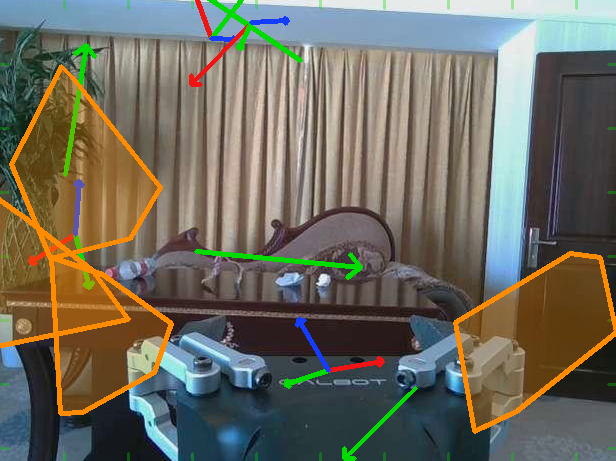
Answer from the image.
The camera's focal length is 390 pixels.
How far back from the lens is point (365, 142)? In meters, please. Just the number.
3.22
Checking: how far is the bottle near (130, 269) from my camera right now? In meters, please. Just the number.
1.22
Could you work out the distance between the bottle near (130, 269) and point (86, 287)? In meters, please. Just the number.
0.14
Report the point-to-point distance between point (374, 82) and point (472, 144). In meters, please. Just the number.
0.96
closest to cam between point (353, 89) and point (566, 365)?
point (566, 365)
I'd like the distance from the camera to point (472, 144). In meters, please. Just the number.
3.24
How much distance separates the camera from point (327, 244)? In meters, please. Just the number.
2.57
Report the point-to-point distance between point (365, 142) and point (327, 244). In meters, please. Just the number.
1.10
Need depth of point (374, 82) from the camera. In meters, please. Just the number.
3.18
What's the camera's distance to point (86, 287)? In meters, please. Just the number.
1.11
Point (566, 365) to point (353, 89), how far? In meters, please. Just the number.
2.42
